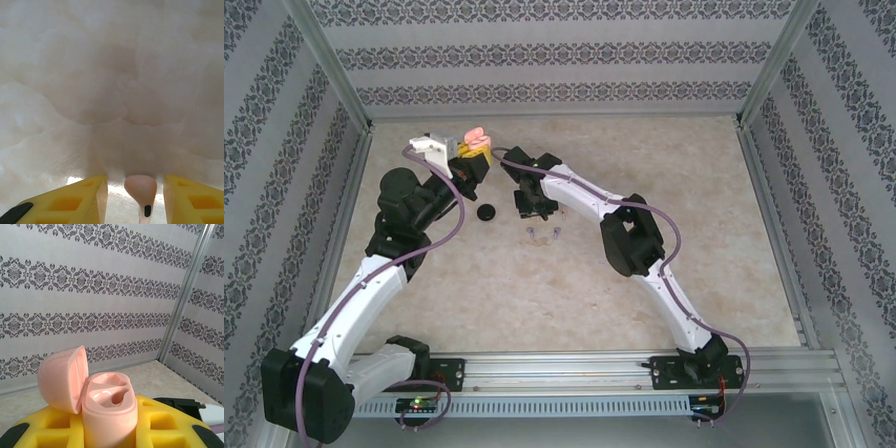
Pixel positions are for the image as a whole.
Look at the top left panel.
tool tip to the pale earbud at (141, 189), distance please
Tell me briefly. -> The gap from the gripper tips to the pale earbud at (141, 189) is around 0.004 m.
